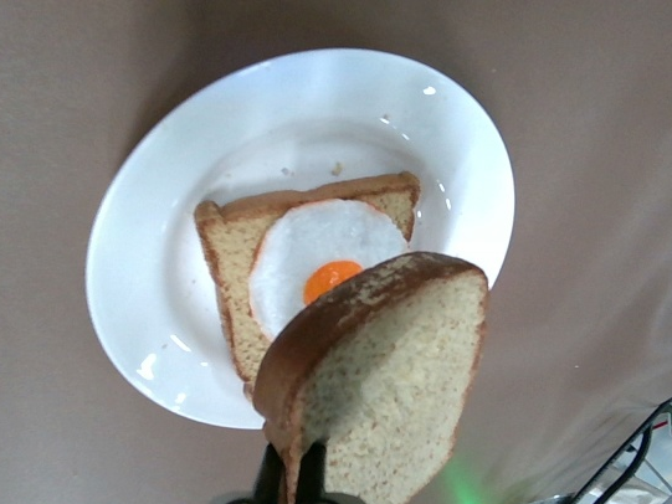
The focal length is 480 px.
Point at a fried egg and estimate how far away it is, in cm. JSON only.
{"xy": [321, 242], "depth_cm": 22.4}
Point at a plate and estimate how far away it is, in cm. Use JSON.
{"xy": [302, 121], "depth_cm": 20.4}
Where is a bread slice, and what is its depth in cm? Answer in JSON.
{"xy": [368, 375], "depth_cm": 14.9}
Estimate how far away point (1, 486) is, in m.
0.304
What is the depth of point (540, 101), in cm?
26.1
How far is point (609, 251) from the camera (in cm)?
36.3
